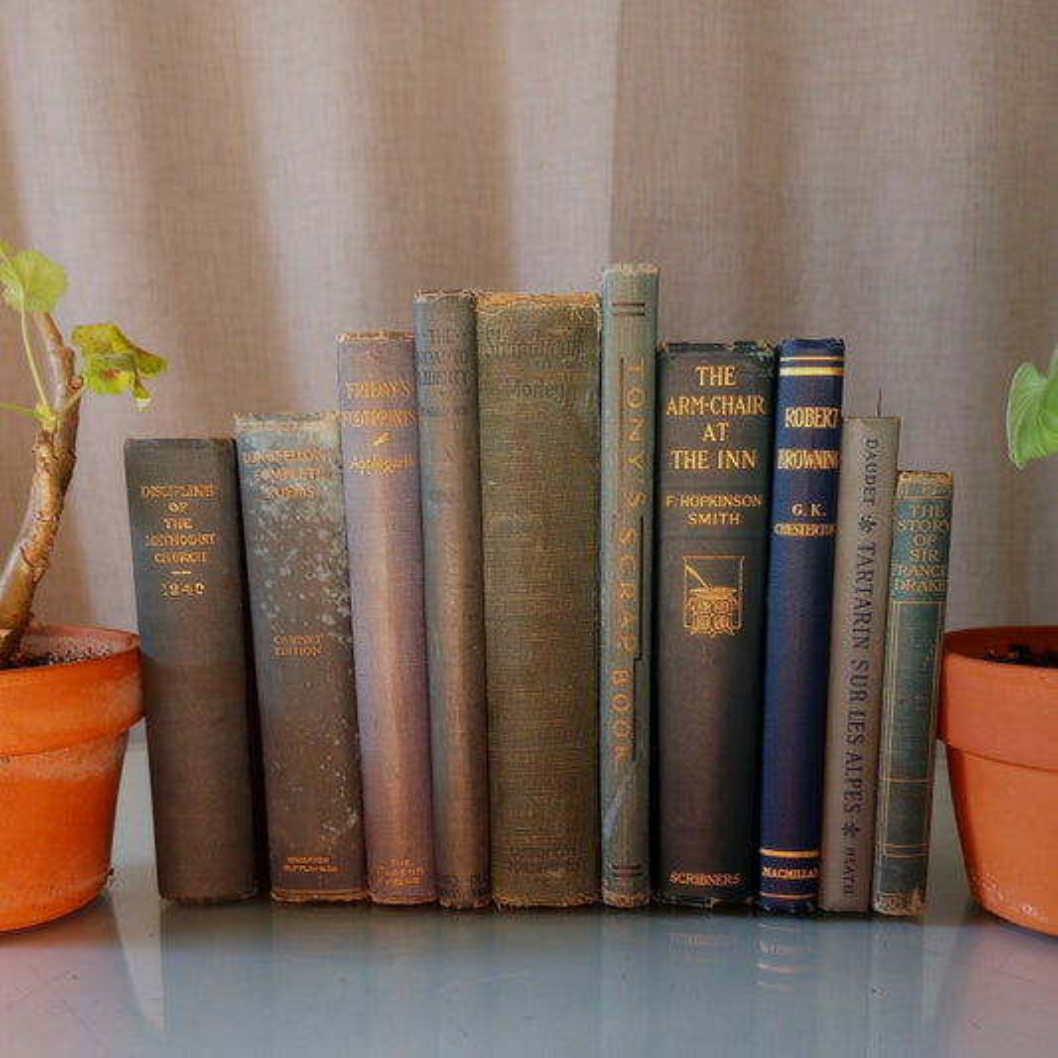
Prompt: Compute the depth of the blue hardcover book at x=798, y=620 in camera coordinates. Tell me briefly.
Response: Approximately 0.497 m.

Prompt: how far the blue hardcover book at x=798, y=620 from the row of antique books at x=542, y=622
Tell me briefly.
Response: The distance is about 0.085 m.

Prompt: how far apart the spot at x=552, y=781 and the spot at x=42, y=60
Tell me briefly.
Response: approx 0.357 m

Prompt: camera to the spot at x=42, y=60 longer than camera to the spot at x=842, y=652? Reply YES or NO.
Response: YES

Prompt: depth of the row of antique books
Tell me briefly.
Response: Maybe 0.503 m.

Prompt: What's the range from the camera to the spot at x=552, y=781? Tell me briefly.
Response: About 0.510 m from the camera.

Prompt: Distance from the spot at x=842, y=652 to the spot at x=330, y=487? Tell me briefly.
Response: Straight line: 0.181 m.

